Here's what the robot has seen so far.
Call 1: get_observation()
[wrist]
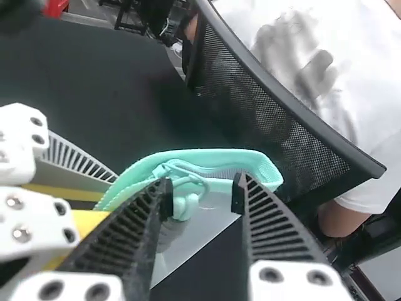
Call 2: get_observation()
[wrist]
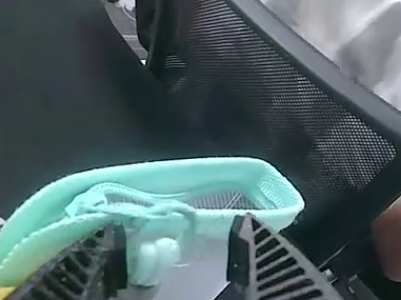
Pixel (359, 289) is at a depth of 1.734 m.
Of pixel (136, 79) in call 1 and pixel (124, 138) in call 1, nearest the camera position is pixel (124, 138) in call 1.
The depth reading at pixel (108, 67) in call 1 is 0.554 m.
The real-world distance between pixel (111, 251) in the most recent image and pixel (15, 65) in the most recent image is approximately 0.453 m.
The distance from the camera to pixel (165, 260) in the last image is 0.143 m.
